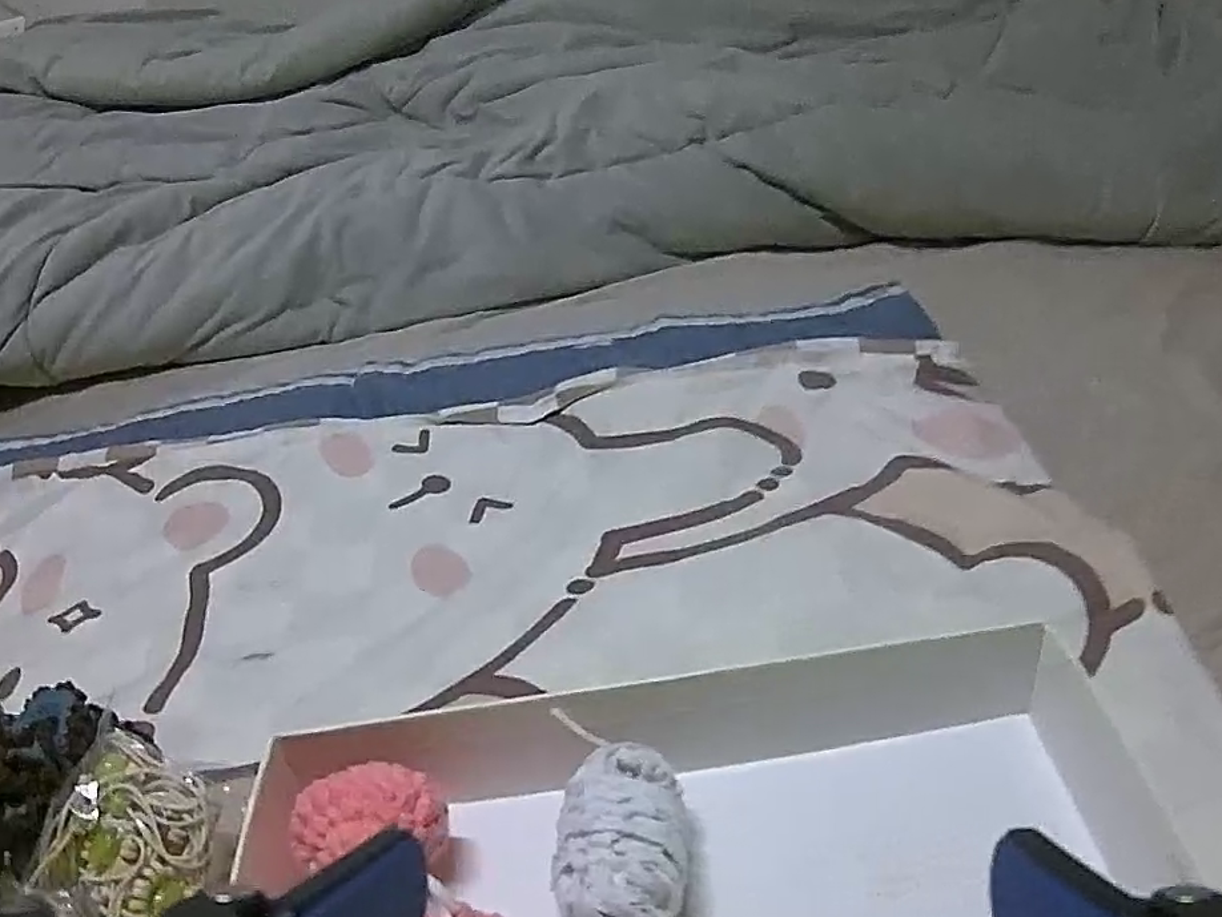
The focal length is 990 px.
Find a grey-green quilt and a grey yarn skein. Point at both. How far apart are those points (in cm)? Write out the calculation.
Grey-green quilt: pixel (71, 197), depth ≈ 71.5 cm
Grey yarn skein: pixel (626, 835), depth ≈ 32.8 cm
Gap in the image plane ≈ 71.8 cm
Depth gap = 71.5 − 32.8 = 38.7 cm
Total distance = √(gap in the image plane² + depth gap²) = √(71.8² + 38.7²) = 81.6 cm
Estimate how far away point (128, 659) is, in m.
0.46
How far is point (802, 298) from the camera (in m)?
0.75
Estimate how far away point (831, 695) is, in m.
0.39
